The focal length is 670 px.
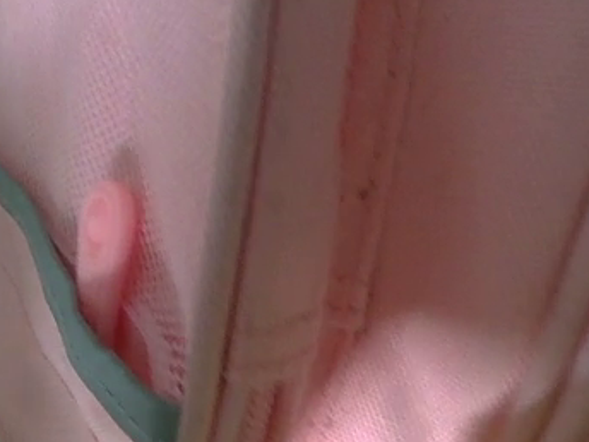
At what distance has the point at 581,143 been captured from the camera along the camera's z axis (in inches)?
3.09

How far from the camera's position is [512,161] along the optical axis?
0.085m

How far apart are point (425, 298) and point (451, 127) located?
0.080 feet

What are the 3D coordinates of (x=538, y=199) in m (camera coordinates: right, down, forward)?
(0.030, -0.003, 0.083)

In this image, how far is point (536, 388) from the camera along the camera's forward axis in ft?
0.278

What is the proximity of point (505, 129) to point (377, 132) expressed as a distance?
0.056ft

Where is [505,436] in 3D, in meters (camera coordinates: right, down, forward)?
(0.028, 0.028, 0.087)

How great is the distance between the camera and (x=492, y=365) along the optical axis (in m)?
0.088

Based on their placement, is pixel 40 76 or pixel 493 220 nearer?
pixel 493 220

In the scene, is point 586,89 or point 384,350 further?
point 384,350

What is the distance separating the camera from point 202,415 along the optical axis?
0.271ft

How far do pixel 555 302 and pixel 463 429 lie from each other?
0.074 ft

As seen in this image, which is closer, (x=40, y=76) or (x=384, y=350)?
(x=384, y=350)

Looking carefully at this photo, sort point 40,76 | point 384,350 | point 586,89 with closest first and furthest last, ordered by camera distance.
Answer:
point 586,89
point 384,350
point 40,76

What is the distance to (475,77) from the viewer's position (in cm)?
8.6

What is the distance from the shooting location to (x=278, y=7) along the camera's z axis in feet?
0.232

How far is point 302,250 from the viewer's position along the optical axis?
84mm

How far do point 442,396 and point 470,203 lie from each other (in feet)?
0.090

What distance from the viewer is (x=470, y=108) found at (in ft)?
0.287

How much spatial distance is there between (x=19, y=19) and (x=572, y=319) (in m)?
0.132

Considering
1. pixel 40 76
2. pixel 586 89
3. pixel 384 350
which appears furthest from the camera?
pixel 40 76

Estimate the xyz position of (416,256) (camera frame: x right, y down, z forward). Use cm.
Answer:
(1.7, 0.5, 9.6)
